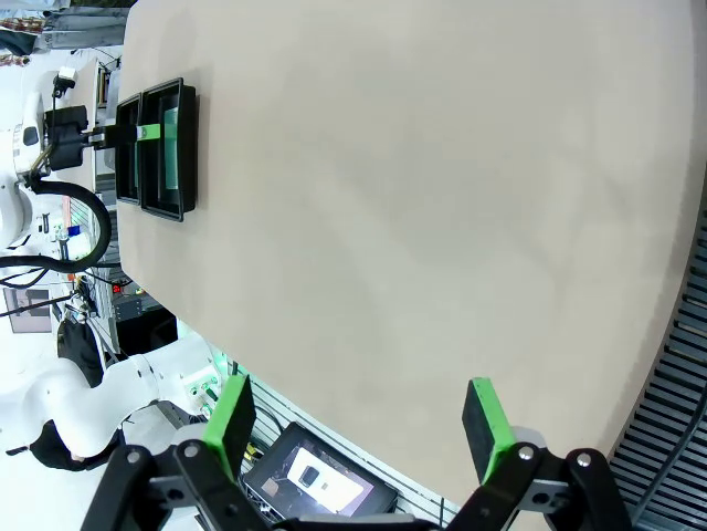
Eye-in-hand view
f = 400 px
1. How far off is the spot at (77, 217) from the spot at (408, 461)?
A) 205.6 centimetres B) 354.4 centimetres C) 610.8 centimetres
A
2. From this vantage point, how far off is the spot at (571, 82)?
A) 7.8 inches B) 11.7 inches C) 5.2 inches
A
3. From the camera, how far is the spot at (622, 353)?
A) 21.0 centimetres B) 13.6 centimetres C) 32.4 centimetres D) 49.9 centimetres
A
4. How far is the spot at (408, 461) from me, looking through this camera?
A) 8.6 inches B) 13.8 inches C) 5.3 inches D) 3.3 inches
B
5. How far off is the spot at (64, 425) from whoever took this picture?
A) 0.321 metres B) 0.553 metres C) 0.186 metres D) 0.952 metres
B
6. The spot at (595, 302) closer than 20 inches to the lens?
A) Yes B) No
A
